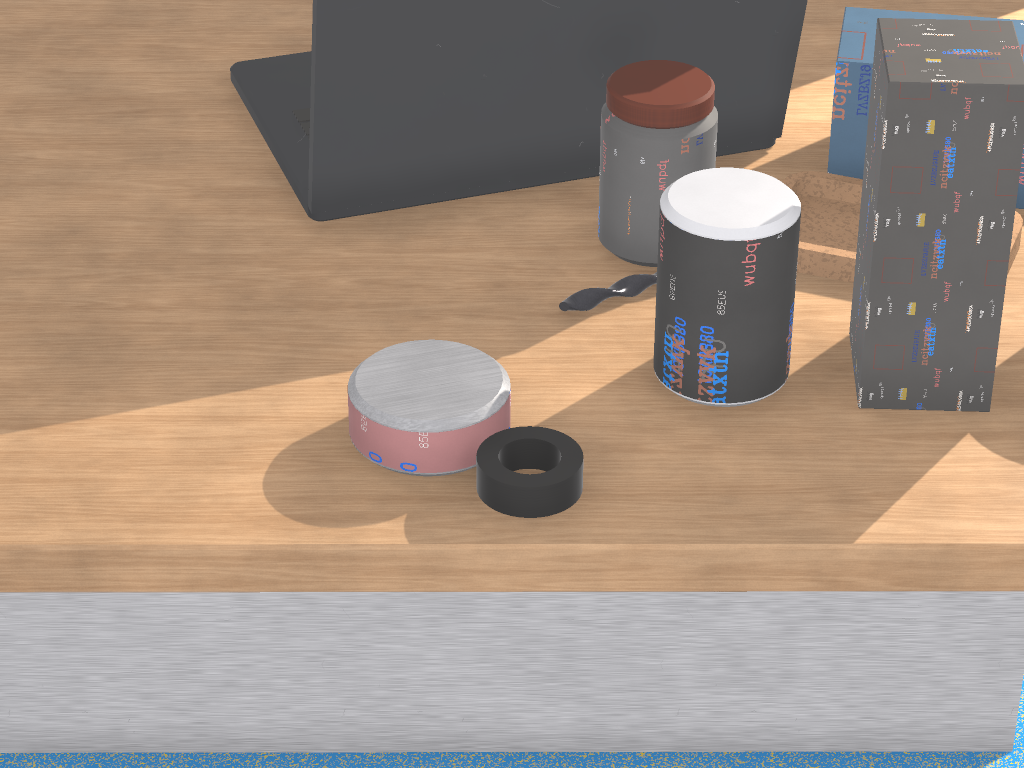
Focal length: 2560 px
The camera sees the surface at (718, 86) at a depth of 5.1ft.
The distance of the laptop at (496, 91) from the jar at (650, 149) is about 0.4ft.
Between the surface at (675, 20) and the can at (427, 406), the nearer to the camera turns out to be the can at (427, 406).
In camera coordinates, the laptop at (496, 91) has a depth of 5.0ft.
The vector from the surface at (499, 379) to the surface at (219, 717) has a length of 3.2ft.
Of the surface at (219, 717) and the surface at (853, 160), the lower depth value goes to the surface at (853, 160).
